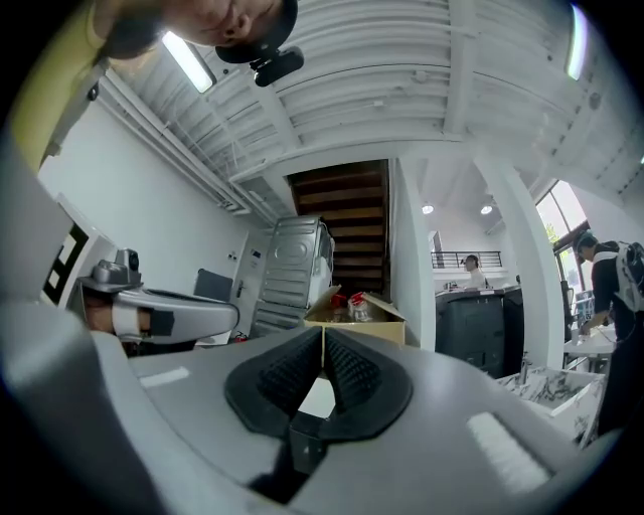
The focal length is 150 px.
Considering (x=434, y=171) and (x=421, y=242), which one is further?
(x=434, y=171)

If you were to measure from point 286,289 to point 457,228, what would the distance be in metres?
7.183

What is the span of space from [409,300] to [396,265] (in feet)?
2.761

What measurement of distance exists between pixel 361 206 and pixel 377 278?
1243mm

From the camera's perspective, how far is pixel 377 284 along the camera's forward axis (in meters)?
2.655

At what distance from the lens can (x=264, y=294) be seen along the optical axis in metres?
1.251

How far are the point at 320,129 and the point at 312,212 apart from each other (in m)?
1.157

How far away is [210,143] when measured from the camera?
1.498 meters

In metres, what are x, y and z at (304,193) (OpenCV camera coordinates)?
(-0.295, -0.883, 2.106)

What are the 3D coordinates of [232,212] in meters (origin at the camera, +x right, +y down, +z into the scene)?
(-1.679, -0.764, 2.486)

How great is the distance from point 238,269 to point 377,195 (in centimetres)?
268.5

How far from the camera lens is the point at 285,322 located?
43.79 inches

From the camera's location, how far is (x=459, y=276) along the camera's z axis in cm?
463.6

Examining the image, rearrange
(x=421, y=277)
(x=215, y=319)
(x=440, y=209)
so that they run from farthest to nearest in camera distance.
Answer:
1. (x=440, y=209)
2. (x=421, y=277)
3. (x=215, y=319)

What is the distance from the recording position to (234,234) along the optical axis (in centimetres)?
262.8

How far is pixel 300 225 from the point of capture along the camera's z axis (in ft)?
4.600

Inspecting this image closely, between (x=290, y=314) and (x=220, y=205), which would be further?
(x=220, y=205)

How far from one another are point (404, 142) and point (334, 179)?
35.60 inches

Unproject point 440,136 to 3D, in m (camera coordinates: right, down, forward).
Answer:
(1.087, -1.113, 1.002)

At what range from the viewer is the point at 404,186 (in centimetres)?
127.2

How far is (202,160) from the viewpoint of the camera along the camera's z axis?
5.732ft

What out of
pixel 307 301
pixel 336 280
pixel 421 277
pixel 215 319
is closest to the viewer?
pixel 215 319

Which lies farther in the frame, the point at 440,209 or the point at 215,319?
the point at 440,209
